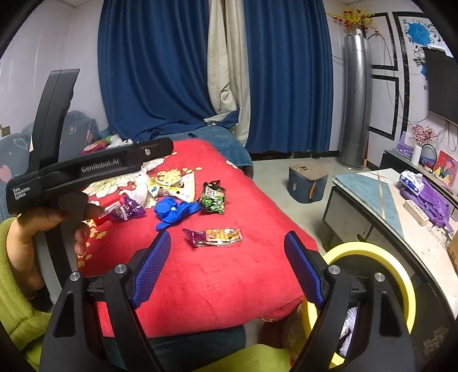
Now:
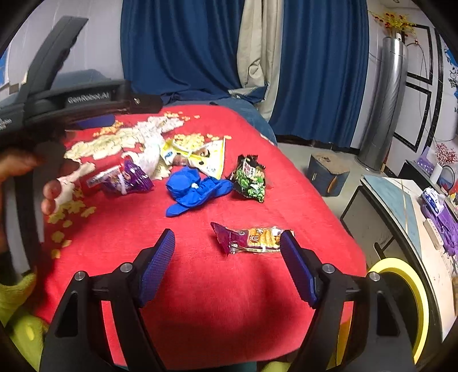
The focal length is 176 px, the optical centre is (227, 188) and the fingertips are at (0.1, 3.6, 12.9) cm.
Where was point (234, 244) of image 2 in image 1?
[199, 241]
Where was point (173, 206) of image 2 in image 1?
[159, 223]
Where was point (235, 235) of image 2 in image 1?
[197, 234]
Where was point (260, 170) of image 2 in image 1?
[220, 191]
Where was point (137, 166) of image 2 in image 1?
[132, 199]
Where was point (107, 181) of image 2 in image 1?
[112, 212]
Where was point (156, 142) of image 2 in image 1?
[143, 181]
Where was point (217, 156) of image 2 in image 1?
[189, 186]
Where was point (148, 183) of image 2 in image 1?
[142, 211]
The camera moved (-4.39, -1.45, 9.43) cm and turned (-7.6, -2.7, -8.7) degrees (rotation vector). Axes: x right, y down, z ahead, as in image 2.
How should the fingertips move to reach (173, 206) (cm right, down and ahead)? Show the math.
Same point in image 1: (159, 223)
Lens distortion: too large to triangulate
Depth ≈ 19.2 cm
Right of the camera ≈ -6.2 cm
Down from the camera ≈ 2.1 cm
Offset = (right, down, depth) - fingertips = (-6.2, 2.1, 19.2) - (0.1, 3.6, 12.9) = (-6.3, -1.5, 6.3) cm
Between the fingers? no
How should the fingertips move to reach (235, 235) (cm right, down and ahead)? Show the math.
Same point in image 1: (197, 234)
Lens distortion: small
Without the rotation = (197, 234) rotated by (7.6, 2.7, 8.7) degrees = (201, 205)
Parallax in x = 201 - 235 = -34 px
Pixels from centre = 201 - 227 = -26 px
Depth = (focal length × move right - pixels from centre × move ahead) / parallax = (176 × (-4.39) - (-26) × 9.43) / (-34) = (-772.64 - (-245.18)) / (-34) = -527.46 / (-34) = 15.5 cm
Right of the camera ≈ 0.7 cm
Down from the camera ≈ 4.3 cm
Offset = (right, down, depth) - fingertips = (0.7, 4.3, 15.5) - (0.1, 3.6, 12.9) = (0.6, 0.7, 2.6) cm
Between the fingers? no
